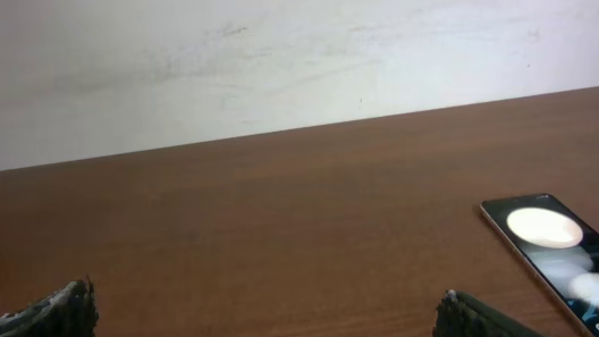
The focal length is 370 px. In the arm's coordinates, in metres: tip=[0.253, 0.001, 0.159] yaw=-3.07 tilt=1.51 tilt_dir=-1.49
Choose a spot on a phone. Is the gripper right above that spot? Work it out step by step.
Phone: pixel (585, 271)
Going straight down, the gripper lands: below the image
Error right in the image: about 0.221 m
Error up in the image: about 0.145 m
Image right, in the arm's axes = (cos(yaw), sin(yaw)) = (cos(-3.07), sin(-3.07)) = (-0.997, -0.072)
Image up, in the arm's axes = (-sin(yaw), cos(yaw)) = (0.072, -0.997)
Move = error right * image right + error up * image up = 0.221 * (-0.997, -0.072) + 0.145 * (0.072, -0.997) = (-0.210, -0.160) m
Goal = tip + move = (0.253, 0.001) + (-0.210, -0.160) = (0.043, -0.159) m
Distance to move = sqrt((-0.210)^2 + (-0.160)^2) = 0.264 m
Lined up (within 0.02 m)? 0.264 >= 0.02, so no
